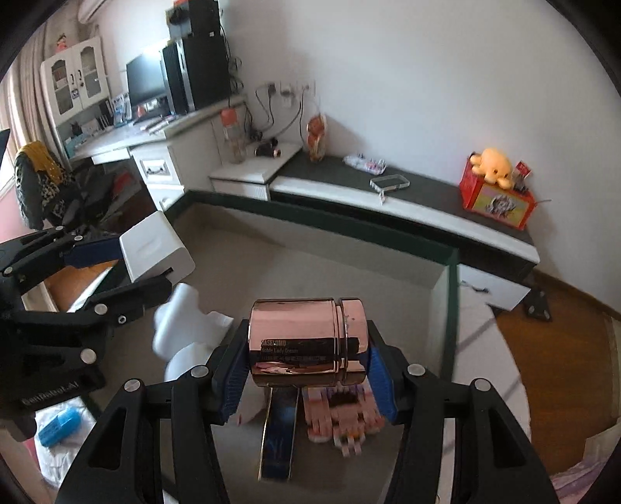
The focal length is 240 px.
Input: camera to the point at x=370, y=128 distance pls
Output: 91.3cm
Input: Measure the straight-line distance from the point at x=398, y=187 to the point at x=235, y=125.
Output: 72.1cm
Input: Determine whether the point at x=398, y=187 is positioned at a distance of less than 40cm from the camera. Answer yes or no.
Output: no
Input: Between the point at x=179, y=113 and the point at x=303, y=442, which is further from where the shot was taken?
Output: the point at x=179, y=113
Input: Range to the point at x=212, y=171?
Output: 97.0cm
